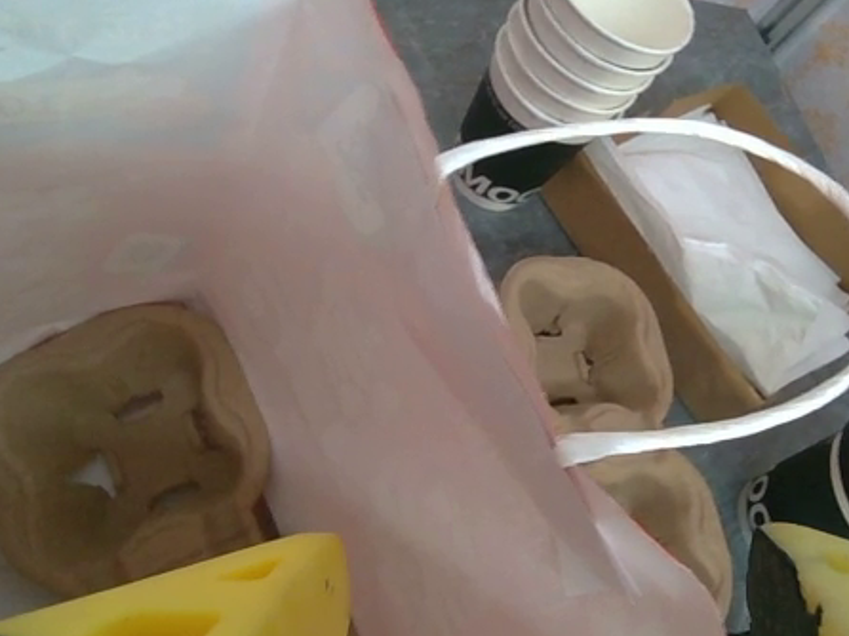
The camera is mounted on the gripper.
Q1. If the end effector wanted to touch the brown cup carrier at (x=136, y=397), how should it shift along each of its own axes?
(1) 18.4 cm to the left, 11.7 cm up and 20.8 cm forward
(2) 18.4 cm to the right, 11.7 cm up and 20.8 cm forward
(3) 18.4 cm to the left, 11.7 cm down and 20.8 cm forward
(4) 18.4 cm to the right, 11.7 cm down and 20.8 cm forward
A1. (3)

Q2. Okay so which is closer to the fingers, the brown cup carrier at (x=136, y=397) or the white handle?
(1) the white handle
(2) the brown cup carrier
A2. (1)

